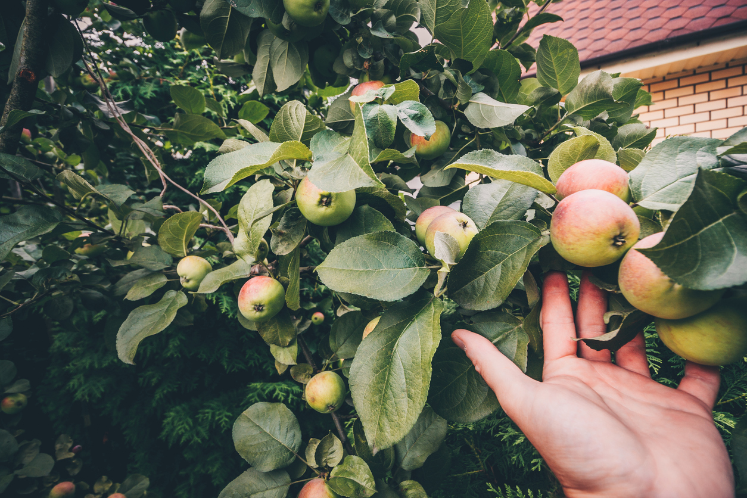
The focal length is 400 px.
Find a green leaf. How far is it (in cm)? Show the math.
Position in the image: (396, 369)
Opposite edges: (372, 445), (420, 292)
Apparent span = sqrt((420 - 372)**2 + (445 - 292)**2) = 160 px
True span ~ 11.2 cm
Distance from the camera = focal length * true span / apparent span = 400 * 11.2 / 160 = 28.0 cm
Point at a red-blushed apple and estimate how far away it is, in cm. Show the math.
Position in the image: (659, 286)
Opposite edges: (620, 262), (699, 312)
Apparent span = sqrt((699 - 620)**2 + (312 - 262)**2) = 93 px
True span ~ 5.7 cm
Distance from the camera = focal length * true span / apparent span = 400 * 5.7 / 93 = 24.5 cm
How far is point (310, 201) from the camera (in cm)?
30.2
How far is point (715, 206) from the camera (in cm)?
21.4
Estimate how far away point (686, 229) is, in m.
0.212
